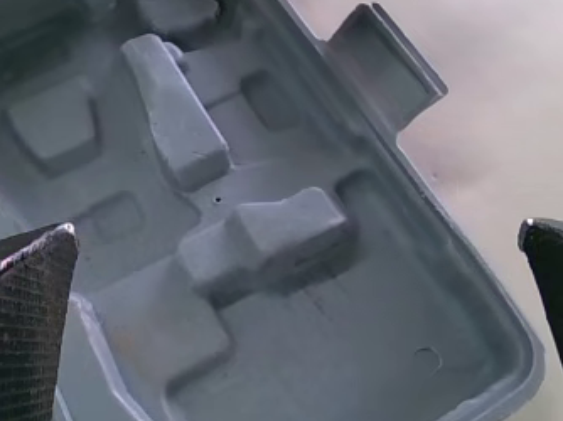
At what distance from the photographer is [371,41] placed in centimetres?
20.4

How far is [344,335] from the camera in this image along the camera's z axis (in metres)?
0.189

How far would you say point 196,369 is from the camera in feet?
0.600

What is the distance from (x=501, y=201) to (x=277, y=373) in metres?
0.088

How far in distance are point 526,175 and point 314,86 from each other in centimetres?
7.3

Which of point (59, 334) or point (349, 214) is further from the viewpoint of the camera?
point (349, 214)

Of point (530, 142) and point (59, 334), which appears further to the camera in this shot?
point (530, 142)

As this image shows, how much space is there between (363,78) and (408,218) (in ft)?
0.150

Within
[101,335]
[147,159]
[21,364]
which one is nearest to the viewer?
[21,364]

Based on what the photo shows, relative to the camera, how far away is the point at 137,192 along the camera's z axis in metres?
0.205

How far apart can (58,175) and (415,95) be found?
11.3 cm

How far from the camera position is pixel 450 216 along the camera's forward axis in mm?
187

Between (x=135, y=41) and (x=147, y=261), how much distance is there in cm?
7.6

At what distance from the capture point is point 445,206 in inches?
7.43

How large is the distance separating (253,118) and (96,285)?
7.2 cm

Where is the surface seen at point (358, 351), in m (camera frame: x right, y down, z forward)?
(0.021, 0.039, 0.187)

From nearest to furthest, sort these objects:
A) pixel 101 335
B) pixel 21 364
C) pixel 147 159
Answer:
pixel 21 364, pixel 101 335, pixel 147 159

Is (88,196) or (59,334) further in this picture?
(88,196)

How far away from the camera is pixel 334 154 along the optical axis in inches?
8.15

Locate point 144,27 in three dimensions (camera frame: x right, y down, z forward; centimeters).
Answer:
(-4.8, -6.4, 22.8)

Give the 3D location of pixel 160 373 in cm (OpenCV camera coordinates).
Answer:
(-3.3, 4.4, 18.1)

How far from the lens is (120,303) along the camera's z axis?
0.618ft

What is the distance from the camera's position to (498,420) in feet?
0.542
